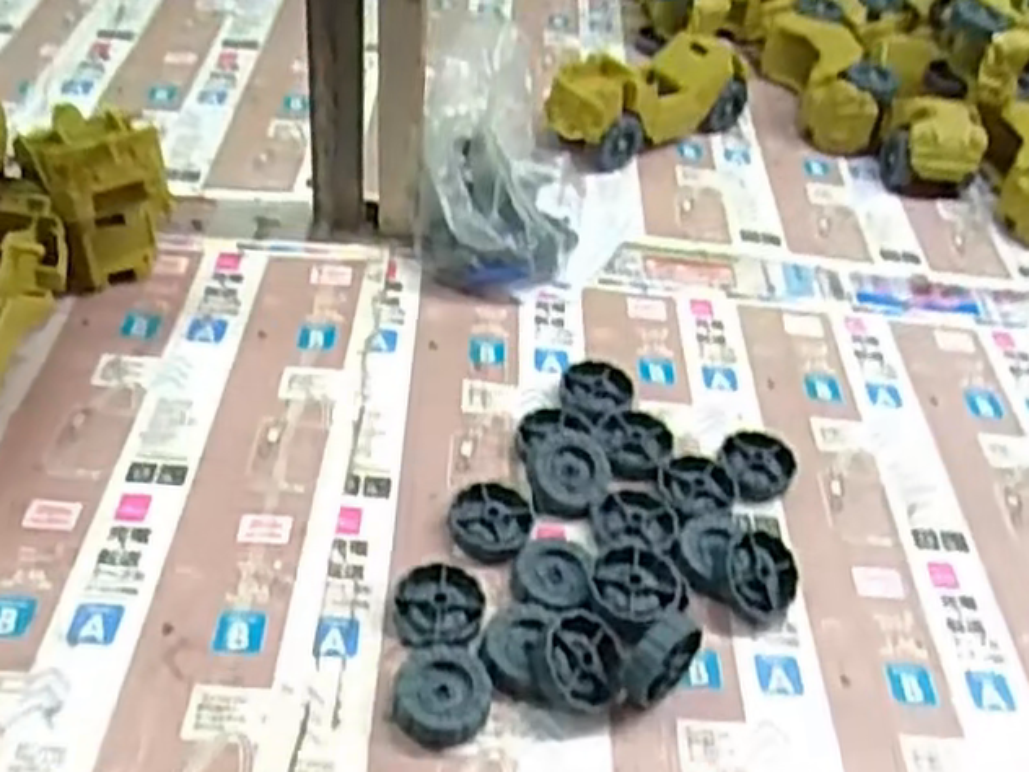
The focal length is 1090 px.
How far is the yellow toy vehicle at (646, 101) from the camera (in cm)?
76.1
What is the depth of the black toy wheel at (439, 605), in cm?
45.9
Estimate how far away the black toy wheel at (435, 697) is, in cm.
43.4
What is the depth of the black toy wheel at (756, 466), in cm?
55.0
